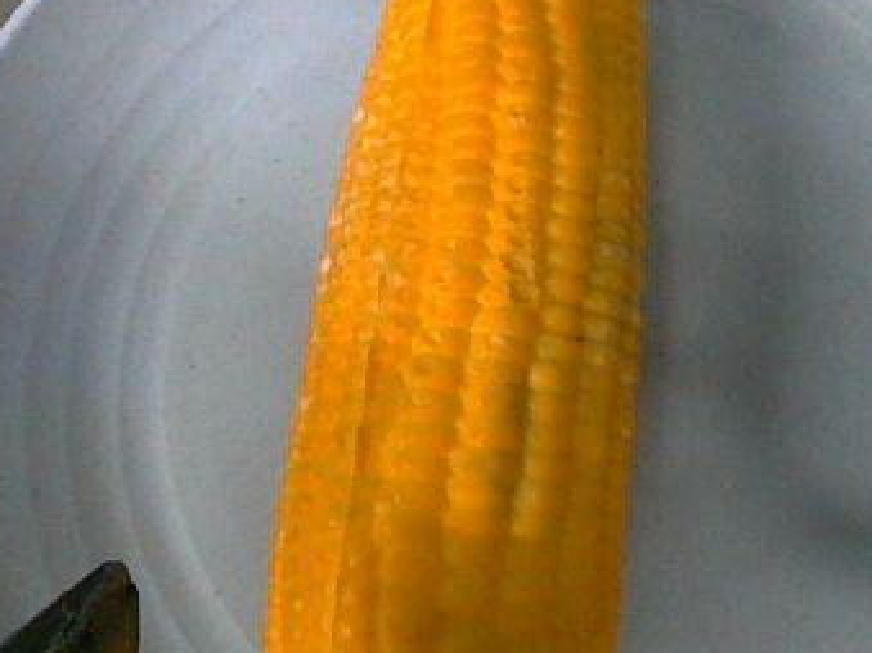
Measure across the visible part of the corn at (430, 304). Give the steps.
Real span ≈ 4.8 cm
Endpoints: (314, 294), (639, 322)
Span in the image = sqrt((639 - 314)^2 + (322 - 294)^2) = 326 px
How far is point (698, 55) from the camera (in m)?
0.197
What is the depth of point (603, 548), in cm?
14.0
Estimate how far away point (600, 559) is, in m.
0.139
